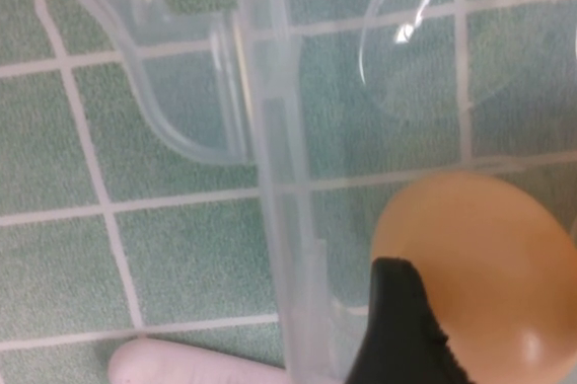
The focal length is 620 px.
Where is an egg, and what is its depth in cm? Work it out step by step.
Pixel: (498, 264)
Opposite edges: (418, 182), (570, 370)
Apparent size = sqrt((570 - 418)^2 + (370 - 182)^2) = 242 px
True size ≈ 4.9 cm
Depth = focal length * true size / apparent size = 620 * 4.9 / 242 = 12.6 cm
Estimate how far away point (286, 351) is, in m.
0.183
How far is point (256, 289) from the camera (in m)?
0.179
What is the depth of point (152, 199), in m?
0.173
